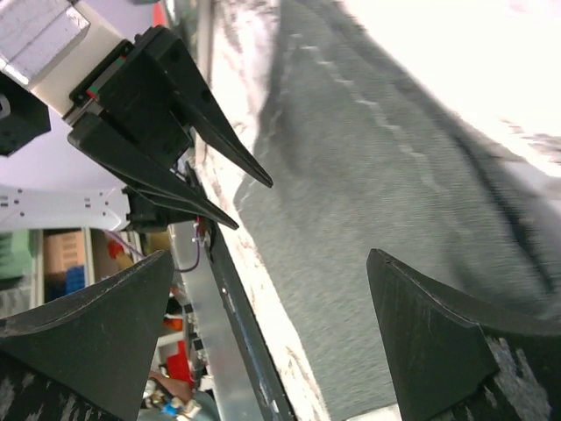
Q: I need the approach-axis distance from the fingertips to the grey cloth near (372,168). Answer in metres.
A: 0.071m
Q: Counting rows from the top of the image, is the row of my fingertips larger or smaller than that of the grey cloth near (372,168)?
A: larger
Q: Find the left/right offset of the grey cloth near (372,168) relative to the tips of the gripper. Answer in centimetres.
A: 6.1cm right
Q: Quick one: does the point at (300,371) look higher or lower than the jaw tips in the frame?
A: lower
